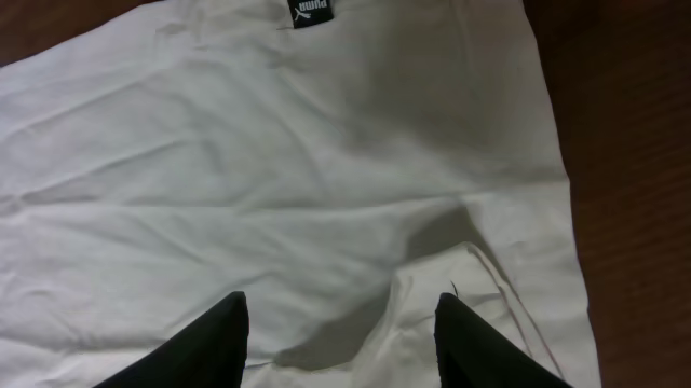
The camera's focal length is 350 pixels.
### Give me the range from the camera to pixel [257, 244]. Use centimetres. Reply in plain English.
The estimated depth of pixel [257, 244] from the camera is 17.4 centimetres.

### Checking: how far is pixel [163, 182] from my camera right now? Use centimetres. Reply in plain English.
Along the camera's viewing axis, pixel [163, 182] is 18.2 centimetres out.

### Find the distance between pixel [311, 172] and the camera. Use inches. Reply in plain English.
The estimated depth of pixel [311, 172] from the camera is 6.3 inches.

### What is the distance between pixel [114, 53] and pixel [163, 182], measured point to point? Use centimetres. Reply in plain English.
The segment joining pixel [114, 53] and pixel [163, 182] has a length of 6.9 centimetres.

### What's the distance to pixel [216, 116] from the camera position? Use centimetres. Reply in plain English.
From where the picture was taken, pixel [216, 116] is about 16.8 centimetres away.

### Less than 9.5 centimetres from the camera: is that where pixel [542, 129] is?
no

